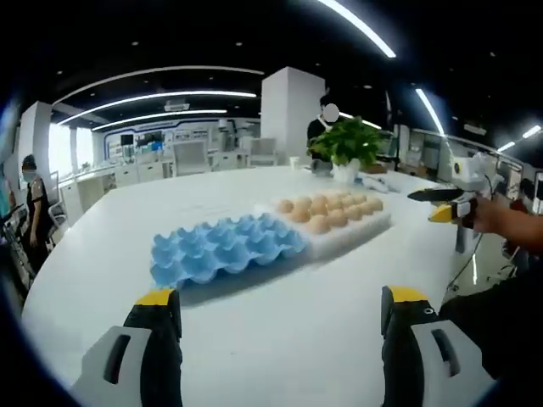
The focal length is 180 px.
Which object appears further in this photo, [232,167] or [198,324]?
[232,167]

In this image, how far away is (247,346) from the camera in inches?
5.40

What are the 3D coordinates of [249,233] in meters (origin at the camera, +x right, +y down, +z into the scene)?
(-0.048, 0.046, 0.308)

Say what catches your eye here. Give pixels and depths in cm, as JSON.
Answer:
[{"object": "blue egg tray", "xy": [225, 248], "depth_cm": 25.0}, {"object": "potted green plant", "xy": [347, 143], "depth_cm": 74.3}]

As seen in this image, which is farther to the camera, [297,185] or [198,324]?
[297,185]

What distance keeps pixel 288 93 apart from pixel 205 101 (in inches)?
158.51

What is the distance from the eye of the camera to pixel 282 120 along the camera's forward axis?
3260 millimetres

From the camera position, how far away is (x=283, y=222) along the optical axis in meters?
0.338

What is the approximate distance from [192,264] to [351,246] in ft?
0.901

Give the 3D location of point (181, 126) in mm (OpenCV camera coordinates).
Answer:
(-3607, -3038, 5620)

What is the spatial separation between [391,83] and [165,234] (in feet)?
15.858

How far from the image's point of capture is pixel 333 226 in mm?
324

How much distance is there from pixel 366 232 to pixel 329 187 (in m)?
0.425

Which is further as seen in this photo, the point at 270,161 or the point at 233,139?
the point at 233,139

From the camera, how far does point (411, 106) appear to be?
10.626 ft

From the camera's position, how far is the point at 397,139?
5.705ft

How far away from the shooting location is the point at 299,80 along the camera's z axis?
2.985m

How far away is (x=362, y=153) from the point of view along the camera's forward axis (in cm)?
77.0
